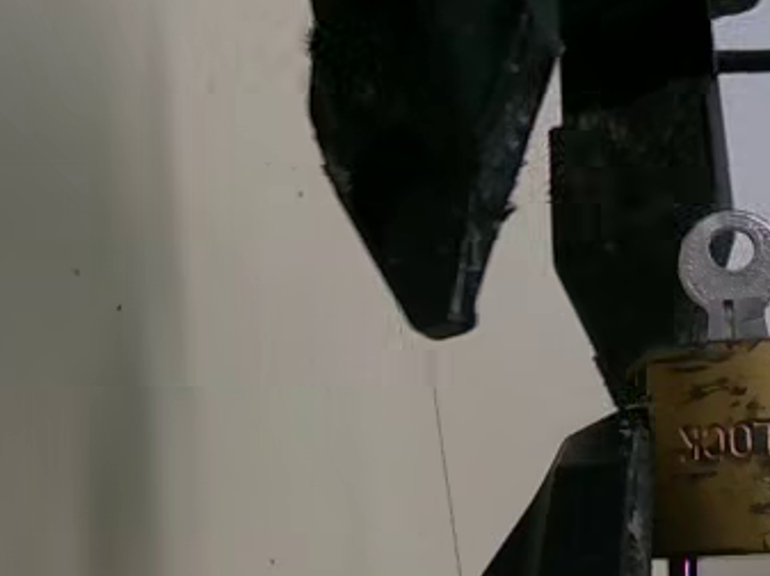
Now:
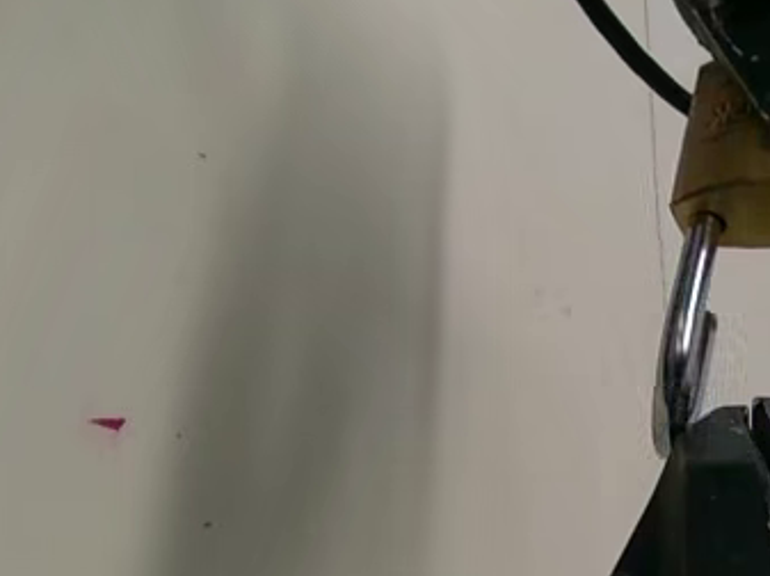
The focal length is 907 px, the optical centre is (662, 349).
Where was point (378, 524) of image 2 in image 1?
[139, 502]
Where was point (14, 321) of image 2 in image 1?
out of view
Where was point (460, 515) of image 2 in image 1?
[231, 470]
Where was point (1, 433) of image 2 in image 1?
out of view
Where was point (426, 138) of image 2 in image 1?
[129, 5]
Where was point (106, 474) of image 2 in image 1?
out of view
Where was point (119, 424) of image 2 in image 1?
out of view
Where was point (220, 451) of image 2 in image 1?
out of view
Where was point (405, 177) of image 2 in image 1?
[110, 59]
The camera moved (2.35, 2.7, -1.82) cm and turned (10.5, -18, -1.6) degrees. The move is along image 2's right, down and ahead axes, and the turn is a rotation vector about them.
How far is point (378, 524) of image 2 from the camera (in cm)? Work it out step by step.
Same point in image 1: (139, 502)
Lens distortion: small
With the camera's turn undone = (139, 502) rotated by (-10.5, 18, 1.6) degrees = (450, 642)
Shift in y = 642 - 524 = 118 px
Pixels from centre = 642 - 349 = 293 px
Depth = (focal length * move down - pixels from centre * move ahead) / shift = (907 * 2.7 - 293 * (-1.82)) / 118 = (2448.9 - (-533.26)) / 118 = 2982.16 / 118 = 25.3 cm
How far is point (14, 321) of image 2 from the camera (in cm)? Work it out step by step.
Same point in image 1: out of view, so can't triangulate
Depth ~ 19.2 cm
